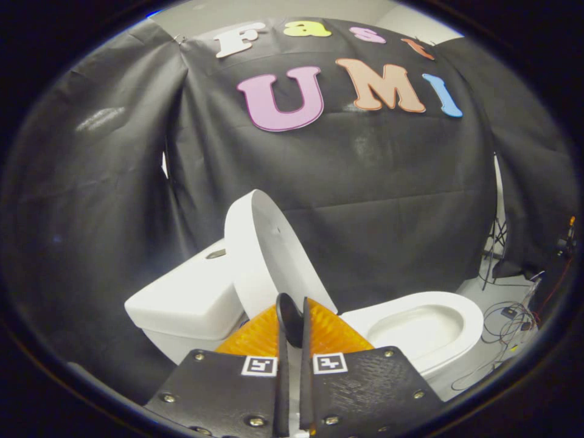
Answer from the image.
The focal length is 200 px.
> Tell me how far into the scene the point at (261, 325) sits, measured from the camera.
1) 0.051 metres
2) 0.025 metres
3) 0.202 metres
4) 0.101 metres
4)
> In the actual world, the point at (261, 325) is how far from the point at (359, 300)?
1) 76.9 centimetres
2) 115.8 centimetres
1)
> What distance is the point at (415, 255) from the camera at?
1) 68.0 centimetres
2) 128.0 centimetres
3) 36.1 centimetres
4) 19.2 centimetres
1)
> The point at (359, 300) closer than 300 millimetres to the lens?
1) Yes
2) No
2)
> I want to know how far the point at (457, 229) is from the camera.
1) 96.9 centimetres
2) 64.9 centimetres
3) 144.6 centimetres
2)
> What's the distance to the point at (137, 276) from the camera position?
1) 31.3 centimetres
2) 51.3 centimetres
2)
